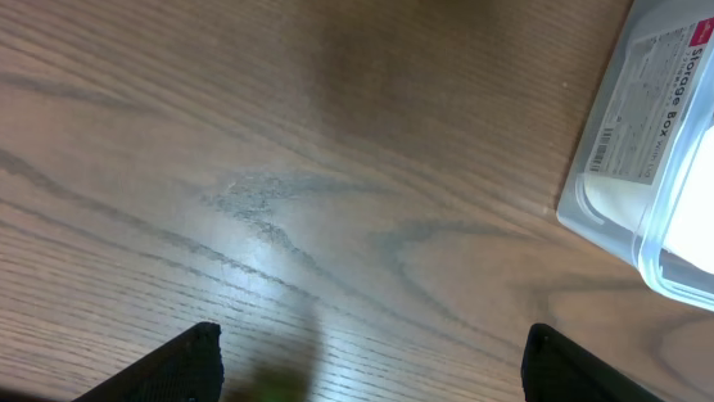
How far back from the lens is point (104, 240), in mm? A rough figure will do. Reply in plain English.
It's 256 millimetres away.
Not the pixel distance, the real one: how far is point (582, 194) from point (488, 54), in mm? A rough figure will do. Reply in plain English.
roughly 101 millimetres
What distance separates point (704, 57) from the camera, in mm? A rough figure will do. Reply in plain English.
Roughly 168 millimetres.
Is point (470, 144) less than 500 millimetres out from the lens?
Yes
How far away does point (406, 22) sit from the point where this was shot, in mm? A rough figure will do. Reply in plain English.
Looks like 245 millimetres.
